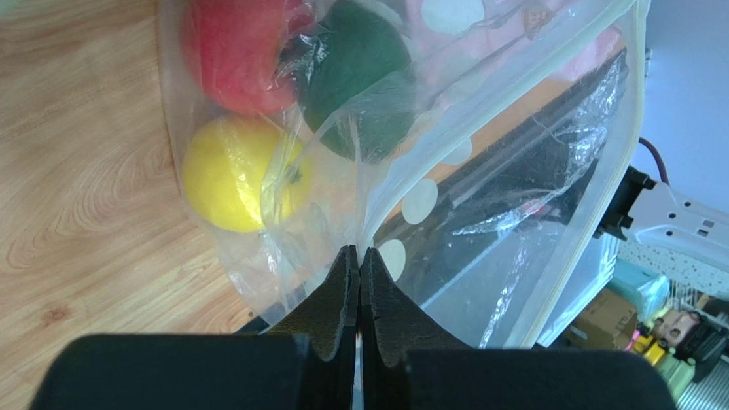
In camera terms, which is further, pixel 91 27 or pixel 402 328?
pixel 91 27

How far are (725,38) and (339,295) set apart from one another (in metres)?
0.758

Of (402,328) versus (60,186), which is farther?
(60,186)

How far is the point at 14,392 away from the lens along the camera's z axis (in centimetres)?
28.8

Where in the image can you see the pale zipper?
(642, 41)

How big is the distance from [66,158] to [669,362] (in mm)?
4503

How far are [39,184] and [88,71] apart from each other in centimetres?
7.3

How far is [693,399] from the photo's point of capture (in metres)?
3.572

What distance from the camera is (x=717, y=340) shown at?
11.604 ft

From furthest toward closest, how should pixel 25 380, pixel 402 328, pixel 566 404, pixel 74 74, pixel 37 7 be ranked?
1. pixel 25 380
2. pixel 74 74
3. pixel 37 7
4. pixel 402 328
5. pixel 566 404

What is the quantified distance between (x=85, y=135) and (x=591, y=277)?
3.240 feet

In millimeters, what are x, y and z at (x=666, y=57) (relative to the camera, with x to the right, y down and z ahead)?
(476, -233, 664)

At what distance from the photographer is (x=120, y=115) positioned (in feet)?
0.855

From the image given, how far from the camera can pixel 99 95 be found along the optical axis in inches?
9.83

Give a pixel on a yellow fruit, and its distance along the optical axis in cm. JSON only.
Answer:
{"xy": [233, 174], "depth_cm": 24.7}

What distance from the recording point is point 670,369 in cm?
352.3

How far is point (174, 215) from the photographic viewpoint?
30.8 centimetres

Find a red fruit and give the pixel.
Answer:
(237, 41)

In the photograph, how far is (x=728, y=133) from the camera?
25.89 inches

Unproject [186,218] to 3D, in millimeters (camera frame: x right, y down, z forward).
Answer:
(-132, 10, 314)
